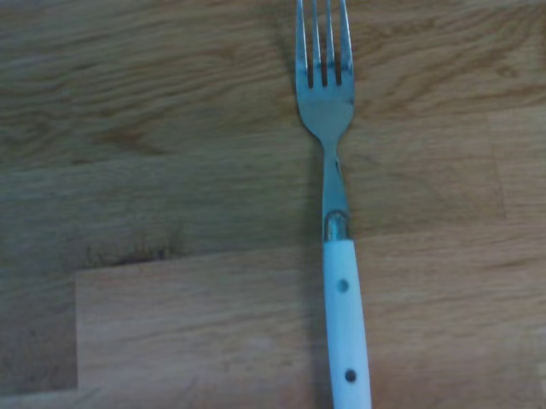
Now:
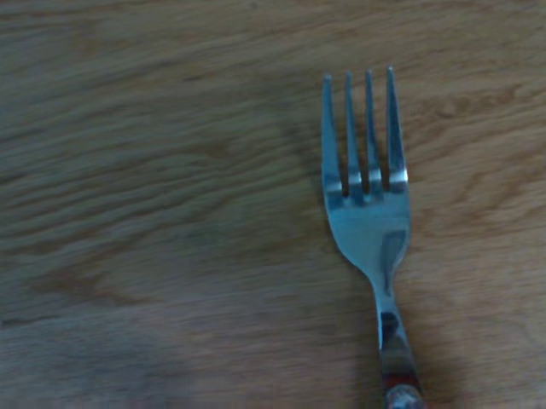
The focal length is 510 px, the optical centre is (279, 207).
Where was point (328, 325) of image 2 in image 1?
[291, 174]
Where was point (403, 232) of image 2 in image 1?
[348, 110]
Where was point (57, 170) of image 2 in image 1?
[115, 64]
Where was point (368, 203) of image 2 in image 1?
[325, 92]
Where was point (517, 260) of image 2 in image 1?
[426, 136]
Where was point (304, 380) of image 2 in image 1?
[272, 209]
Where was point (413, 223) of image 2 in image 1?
[356, 109]
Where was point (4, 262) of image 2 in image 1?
[77, 122]
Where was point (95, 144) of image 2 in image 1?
[141, 47]
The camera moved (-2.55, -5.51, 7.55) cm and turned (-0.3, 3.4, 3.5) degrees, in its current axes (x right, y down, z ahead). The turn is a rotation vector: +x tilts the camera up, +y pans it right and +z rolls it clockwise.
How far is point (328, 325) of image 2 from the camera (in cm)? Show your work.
Match in image 1: (291, 174)
Lens distortion: small
Corrected for the turn = (291, 174) rotated by (0.3, -3.4, -3.5) degrees = (259, 172)
Disparity in y = 172 - 325 = -153 px
Pixels from centre = 172 - 207 = -35 px
Depth = (focal length × move down - pixels from centre × move ahead) / disparity = (510 × (-5.51) - (-35) × 7.55) / (-153) = (-2810.1 - (-264.25)) / (-153) = -2545.85 / (-153) = 16.6 cm
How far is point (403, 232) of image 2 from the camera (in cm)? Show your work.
Match in image 1: (348, 110)
Lens distortion: small
Corrected for the turn = (348, 110) rotated by (0.3, -3.4, -3.5) degrees = (311, 105)
Disparity in y = 105 - 232 = -127 px
Pixels from centre = 105 - 207 = -102 px
Depth = (focal length × move down - pixels from centre × move ahead) / disparity = (510 × (-5.51) - (-102) × 7.55) / (-127) = (-2810.1 - (-770.1)) / (-127) = -2040 / (-127) = 16.1 cm
